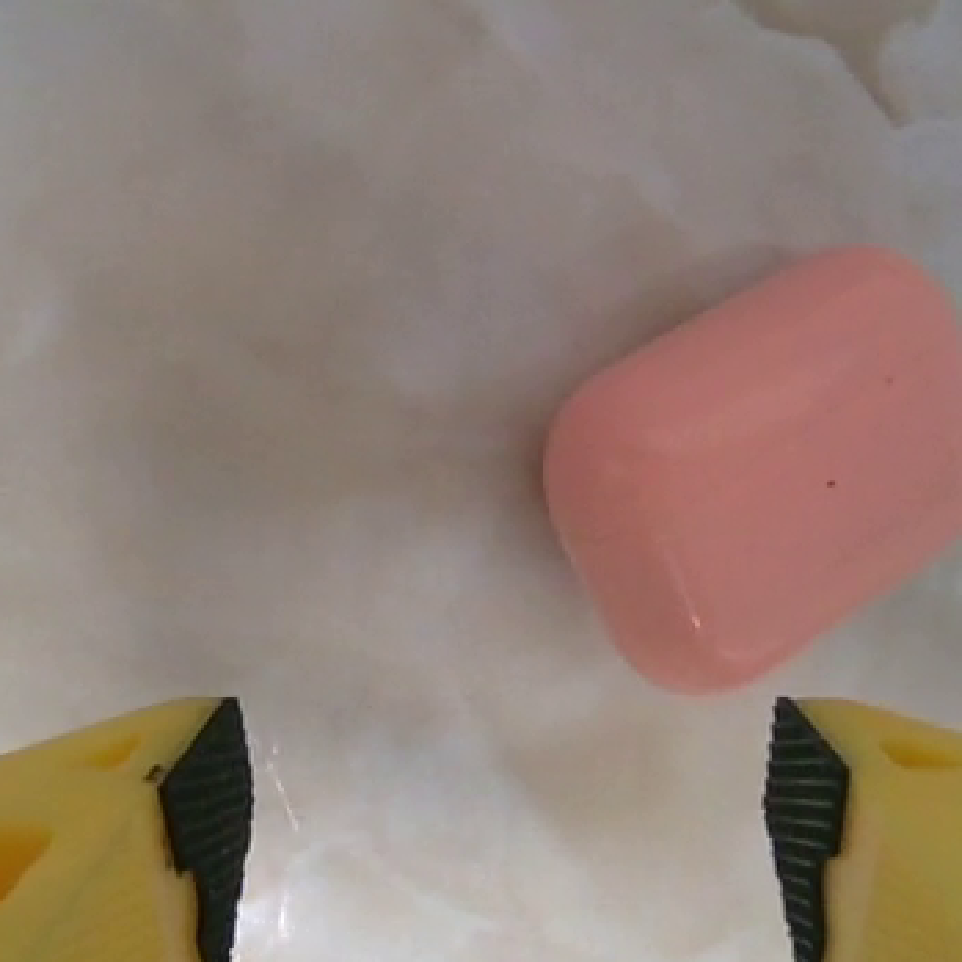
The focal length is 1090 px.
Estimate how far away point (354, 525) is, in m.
0.13
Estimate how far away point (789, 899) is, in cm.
8.8
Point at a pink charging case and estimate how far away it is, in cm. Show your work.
Pixel: (767, 464)
Edge pixels: (697, 318), (858, 607)
Size in the image = √((858 - 697)² + (607 - 318)²) = 331 px
Real size ≈ 4.2 cm
Depth = focal length × real size / size in the image = 1090 × 4.2 / 331 = 13.8 cm
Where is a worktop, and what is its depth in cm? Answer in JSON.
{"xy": [39, 84], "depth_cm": 11.3}
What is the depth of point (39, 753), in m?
0.08
